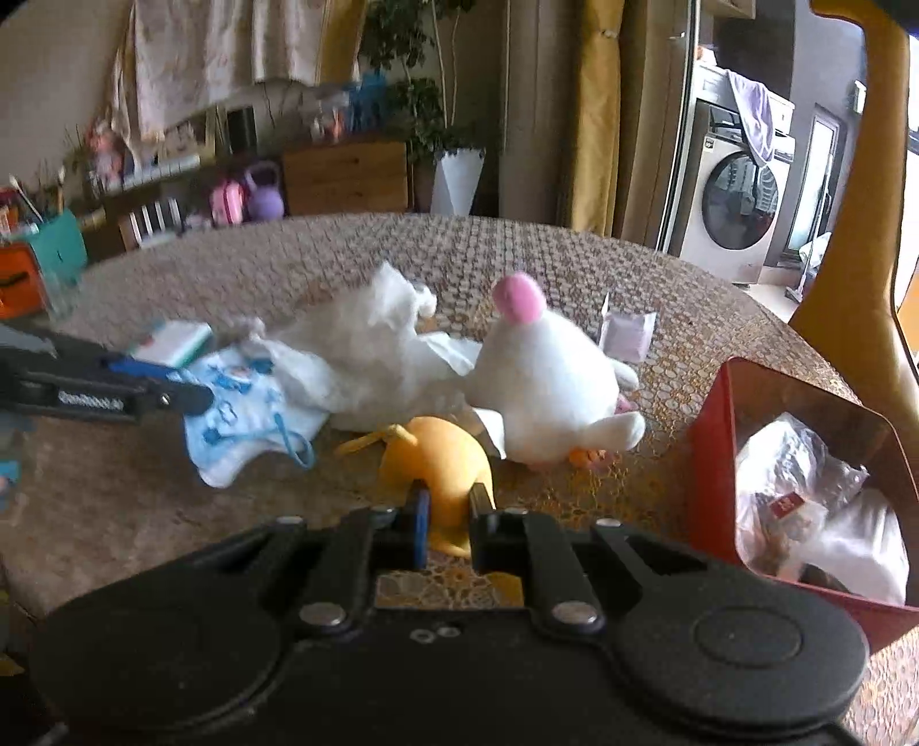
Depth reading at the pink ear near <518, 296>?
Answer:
22.4 centimeters
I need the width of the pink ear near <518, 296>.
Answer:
2.6 centimeters
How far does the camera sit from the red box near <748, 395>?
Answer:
26.1 centimeters
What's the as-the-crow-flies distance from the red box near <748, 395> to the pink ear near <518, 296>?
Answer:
19.5 centimeters
